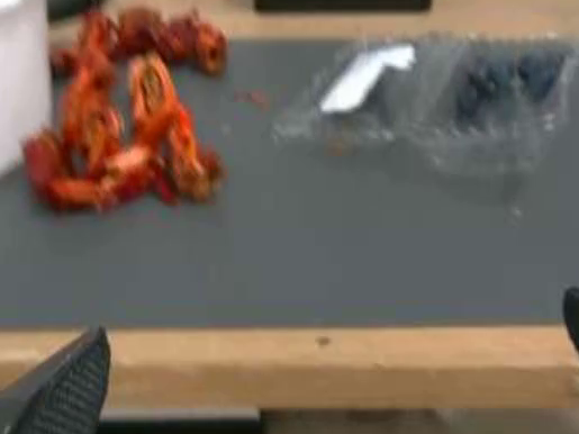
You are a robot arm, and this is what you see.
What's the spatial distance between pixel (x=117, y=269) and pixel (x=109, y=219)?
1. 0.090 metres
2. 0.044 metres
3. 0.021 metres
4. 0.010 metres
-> 2
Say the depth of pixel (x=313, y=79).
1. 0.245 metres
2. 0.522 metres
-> 2
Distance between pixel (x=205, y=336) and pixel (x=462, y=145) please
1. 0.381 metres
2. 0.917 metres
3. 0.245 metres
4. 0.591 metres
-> 3
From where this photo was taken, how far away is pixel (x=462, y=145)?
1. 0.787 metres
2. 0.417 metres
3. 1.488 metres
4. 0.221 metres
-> 2
